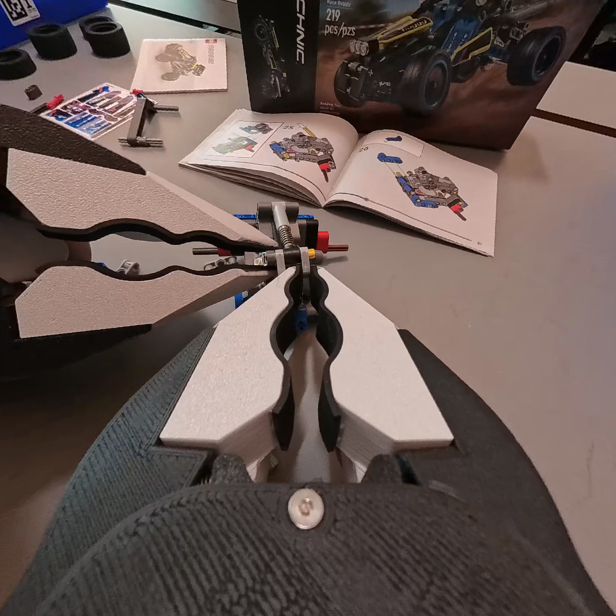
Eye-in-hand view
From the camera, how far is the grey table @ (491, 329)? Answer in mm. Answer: In this image, the depth of the grey table @ (491, 329) is roughly 193 millimetres.
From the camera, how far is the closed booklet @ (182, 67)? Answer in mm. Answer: In this image, the depth of the closed booklet @ (182, 67) is roughly 351 millimetres.
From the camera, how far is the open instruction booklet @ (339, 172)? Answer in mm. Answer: In this image, the depth of the open instruction booklet @ (339, 172) is roughly 262 millimetres.
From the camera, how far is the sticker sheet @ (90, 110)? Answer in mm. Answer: In this image, the depth of the sticker sheet @ (90, 110) is roughly 303 millimetres.
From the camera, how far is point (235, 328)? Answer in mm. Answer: In this image, the depth of point (235, 328) is roughly 95 millimetres.
